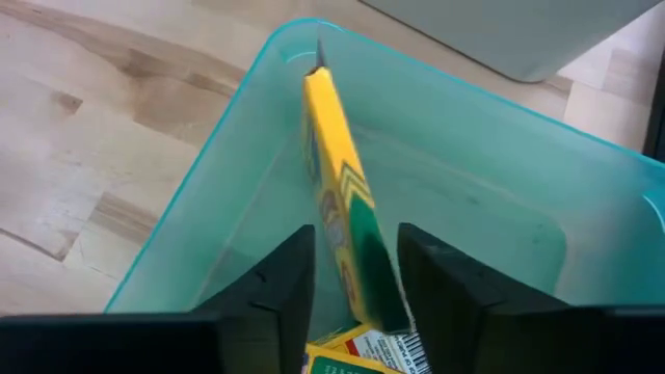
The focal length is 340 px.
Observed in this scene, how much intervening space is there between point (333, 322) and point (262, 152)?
0.101 meters

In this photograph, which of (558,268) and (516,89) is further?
(516,89)

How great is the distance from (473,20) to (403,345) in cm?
17.2

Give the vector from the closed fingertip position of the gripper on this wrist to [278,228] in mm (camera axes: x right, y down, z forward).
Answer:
(-39, 5, 75)

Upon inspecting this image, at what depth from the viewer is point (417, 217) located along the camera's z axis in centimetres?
18.4

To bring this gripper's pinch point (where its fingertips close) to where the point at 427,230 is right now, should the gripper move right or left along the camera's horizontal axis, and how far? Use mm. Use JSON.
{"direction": "right", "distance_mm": 41}

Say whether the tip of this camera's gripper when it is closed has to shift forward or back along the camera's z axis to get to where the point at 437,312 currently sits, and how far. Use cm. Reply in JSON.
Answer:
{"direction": "back", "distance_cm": 2.8}

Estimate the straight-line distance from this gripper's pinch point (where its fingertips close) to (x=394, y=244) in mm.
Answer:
76

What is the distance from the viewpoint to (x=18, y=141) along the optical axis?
0.657ft

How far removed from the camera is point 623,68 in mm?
203

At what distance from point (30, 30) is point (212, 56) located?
125 mm

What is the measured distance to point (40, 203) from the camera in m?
0.190

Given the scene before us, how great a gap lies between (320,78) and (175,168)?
0.119m

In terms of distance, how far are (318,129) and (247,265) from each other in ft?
0.319

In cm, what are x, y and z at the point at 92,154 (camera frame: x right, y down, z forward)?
(-14.0, -1.8, 19.7)

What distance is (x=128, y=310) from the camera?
0.175 metres

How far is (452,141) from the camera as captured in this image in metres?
0.194

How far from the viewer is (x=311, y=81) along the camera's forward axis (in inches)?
4.57

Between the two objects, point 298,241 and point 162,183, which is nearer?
point 298,241

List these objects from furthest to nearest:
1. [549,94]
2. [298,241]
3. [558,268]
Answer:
1. [549,94]
2. [558,268]
3. [298,241]

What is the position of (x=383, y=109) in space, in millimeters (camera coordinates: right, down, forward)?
(31, -44, 200)

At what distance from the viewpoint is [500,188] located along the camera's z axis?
18.6 cm

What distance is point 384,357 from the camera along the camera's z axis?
14.1cm

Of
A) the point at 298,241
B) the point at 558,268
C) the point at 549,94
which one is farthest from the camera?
the point at 549,94

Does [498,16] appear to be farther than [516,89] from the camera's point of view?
No

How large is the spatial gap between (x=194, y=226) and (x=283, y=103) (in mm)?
87

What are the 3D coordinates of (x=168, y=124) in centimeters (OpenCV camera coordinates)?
(-9.7, -3.6, 20.1)
